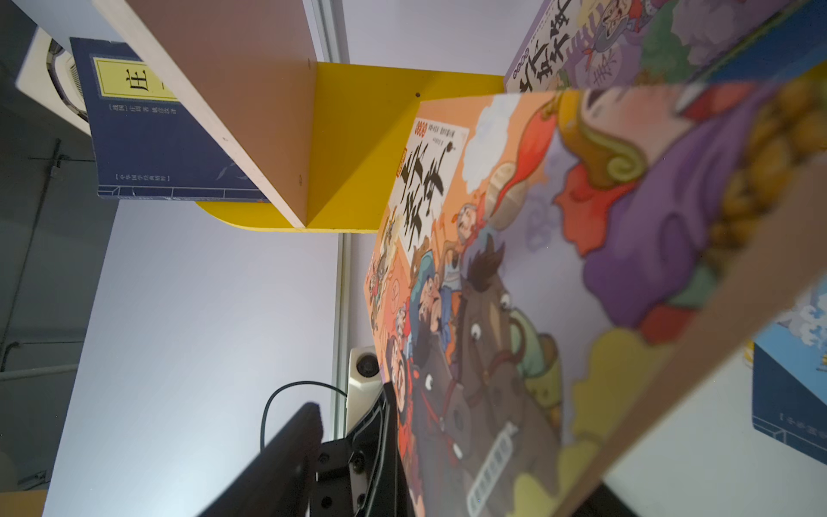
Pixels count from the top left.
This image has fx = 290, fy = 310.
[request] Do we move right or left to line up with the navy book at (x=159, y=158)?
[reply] Left
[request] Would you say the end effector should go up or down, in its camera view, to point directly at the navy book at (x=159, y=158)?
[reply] Up
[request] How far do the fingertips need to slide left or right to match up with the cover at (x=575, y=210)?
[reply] Right: 1.2 inches
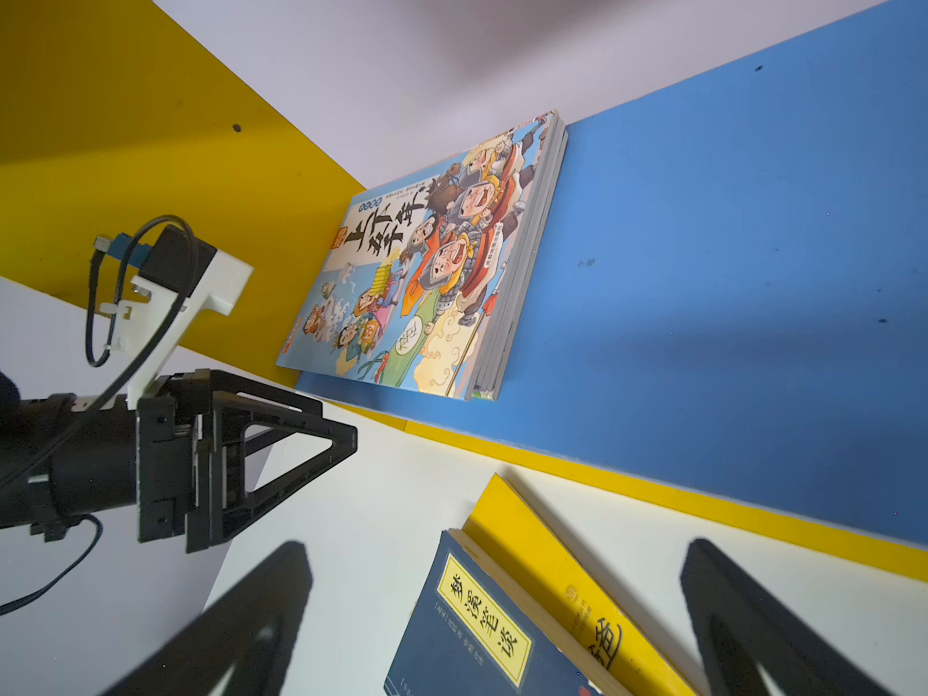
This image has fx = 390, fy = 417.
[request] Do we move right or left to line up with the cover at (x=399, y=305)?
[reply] Left
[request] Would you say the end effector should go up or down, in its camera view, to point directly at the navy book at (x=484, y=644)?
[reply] Down
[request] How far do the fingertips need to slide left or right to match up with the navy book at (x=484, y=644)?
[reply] Left: 0.2 inches
